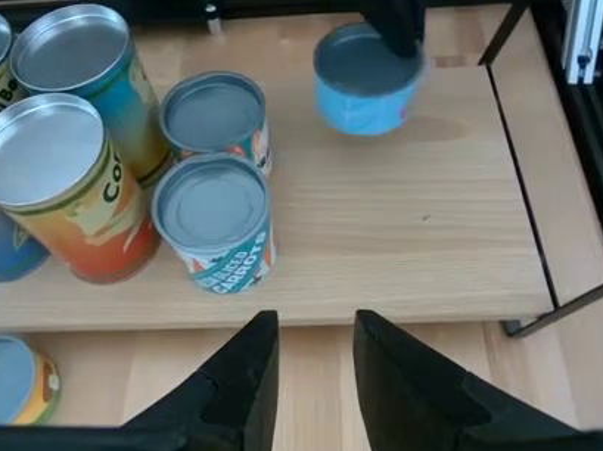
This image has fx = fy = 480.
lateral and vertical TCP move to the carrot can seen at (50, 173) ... 11.5 centimeters to the left / 1.0 centimeters up
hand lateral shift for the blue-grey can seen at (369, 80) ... 4.6 centimeters to the right
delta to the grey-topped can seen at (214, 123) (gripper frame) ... 4.4 centimeters to the left / 2.6 centimeters up / 20.2 centimeters forward
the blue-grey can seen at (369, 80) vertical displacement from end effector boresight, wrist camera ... 5.1 centimeters up
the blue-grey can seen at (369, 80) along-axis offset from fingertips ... 19.2 centimeters
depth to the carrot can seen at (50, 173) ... 22.7 centimeters
